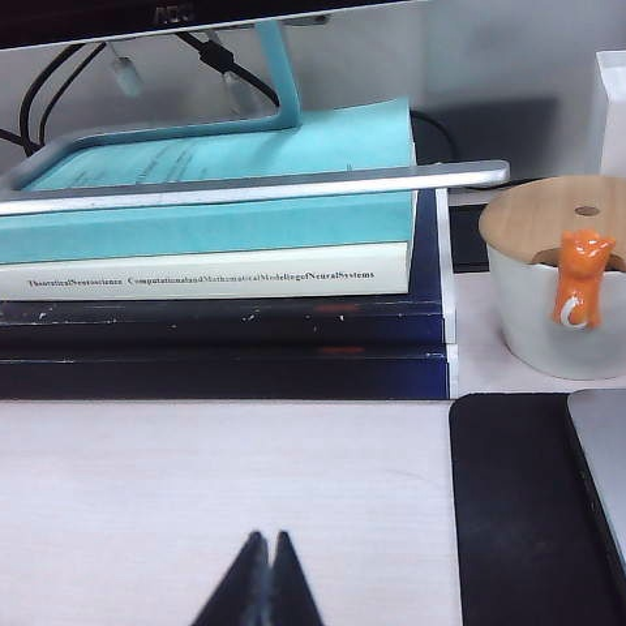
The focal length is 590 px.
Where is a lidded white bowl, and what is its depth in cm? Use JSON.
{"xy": [587, 279], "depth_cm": 26.0}
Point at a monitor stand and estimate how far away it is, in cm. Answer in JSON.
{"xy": [234, 183], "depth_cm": 34.0}
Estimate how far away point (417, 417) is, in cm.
31.0
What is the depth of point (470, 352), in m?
0.350
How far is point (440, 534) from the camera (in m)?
0.251
